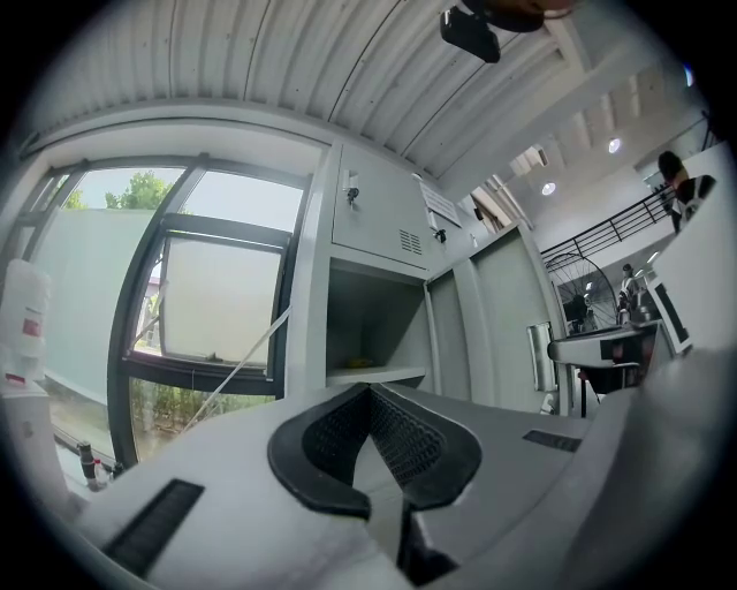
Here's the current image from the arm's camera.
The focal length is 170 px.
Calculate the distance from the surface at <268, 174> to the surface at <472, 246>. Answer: Estimated: 158.6 centimetres.
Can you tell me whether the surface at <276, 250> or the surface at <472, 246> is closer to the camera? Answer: It's the surface at <472, 246>.
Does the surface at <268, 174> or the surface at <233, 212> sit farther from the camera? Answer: The surface at <268, 174> is further away.
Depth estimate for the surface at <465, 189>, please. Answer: Depth: 145.5 centimetres.
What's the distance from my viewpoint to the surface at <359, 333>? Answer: Approximately 74.6 centimetres.
